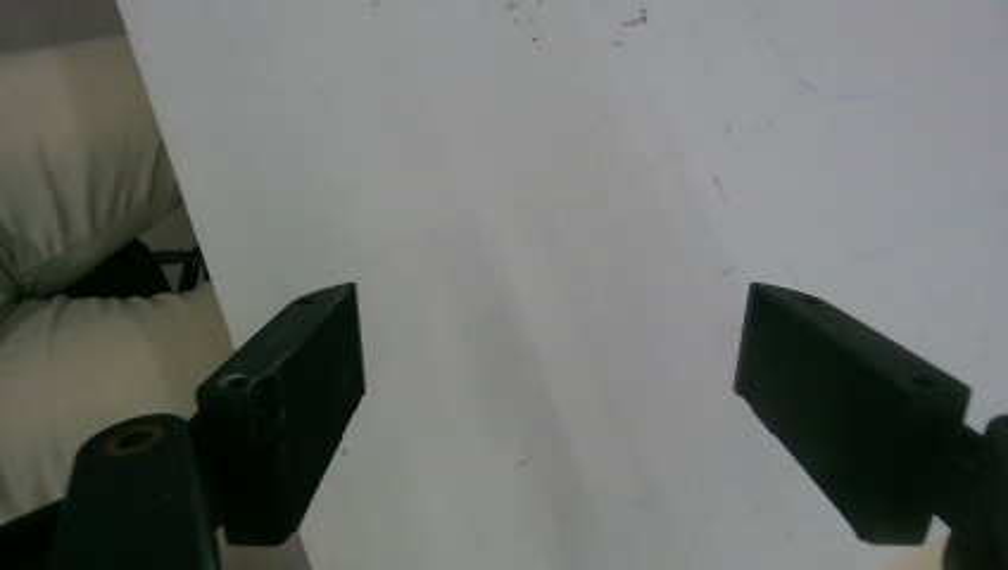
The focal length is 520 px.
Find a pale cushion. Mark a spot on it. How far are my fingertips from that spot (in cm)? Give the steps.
Where the fingertips would meet: pixel (544, 314), depth ≈ 11.2 cm
Pale cushion: pixel (89, 188), depth ≈ 41.3 cm
Forward = object depth − fingertip depth = 41.3 − 11.2 = 30.1 cm
Right of the fingertips ≈ -34.2 cm
Down from the fingertips ≈ -8.3 cm
Total distance = √(forward² + right² + down²) = √(30.1² + (-34.2)² + (-8.3)²) = 46.3 cm
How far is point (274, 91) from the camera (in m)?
0.253
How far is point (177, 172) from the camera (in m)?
0.248
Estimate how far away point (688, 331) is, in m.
0.235
